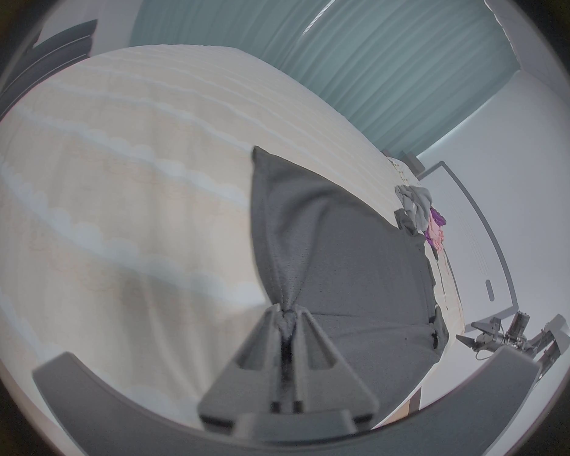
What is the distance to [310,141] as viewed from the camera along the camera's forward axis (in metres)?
0.28

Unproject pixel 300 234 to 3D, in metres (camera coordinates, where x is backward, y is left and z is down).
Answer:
(-0.139, -0.014, 0.006)

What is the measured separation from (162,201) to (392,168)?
4.401 ft

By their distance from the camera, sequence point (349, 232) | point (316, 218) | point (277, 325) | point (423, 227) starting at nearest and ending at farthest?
point (277, 325)
point (316, 218)
point (349, 232)
point (423, 227)

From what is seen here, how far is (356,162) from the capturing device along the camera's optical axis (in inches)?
15.84

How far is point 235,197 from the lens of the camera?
12.9cm

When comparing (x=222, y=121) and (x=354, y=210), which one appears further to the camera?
(x=354, y=210)

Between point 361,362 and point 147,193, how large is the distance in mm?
222

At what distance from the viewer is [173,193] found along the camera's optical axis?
3.92 inches

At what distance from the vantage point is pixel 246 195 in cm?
13.7

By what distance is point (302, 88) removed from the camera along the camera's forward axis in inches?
27.05

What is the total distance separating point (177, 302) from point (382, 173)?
74.4 centimetres

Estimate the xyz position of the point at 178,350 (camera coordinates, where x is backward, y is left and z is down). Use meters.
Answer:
(-0.062, 0.058, 0.066)

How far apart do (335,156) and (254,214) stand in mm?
274

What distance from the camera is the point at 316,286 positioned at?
12.6 centimetres

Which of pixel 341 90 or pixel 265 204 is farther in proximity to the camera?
pixel 341 90

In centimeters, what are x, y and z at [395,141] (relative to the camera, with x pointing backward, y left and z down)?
(-138.5, -121.8, -95.1)

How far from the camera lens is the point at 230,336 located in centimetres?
8.1

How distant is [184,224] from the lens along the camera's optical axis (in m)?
0.10

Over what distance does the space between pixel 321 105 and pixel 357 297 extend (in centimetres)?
85.7

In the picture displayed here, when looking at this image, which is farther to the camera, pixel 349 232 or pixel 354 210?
pixel 354 210

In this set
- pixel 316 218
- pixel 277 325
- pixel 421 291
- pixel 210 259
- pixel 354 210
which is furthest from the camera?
pixel 421 291

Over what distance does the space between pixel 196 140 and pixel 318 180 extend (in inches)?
5.73
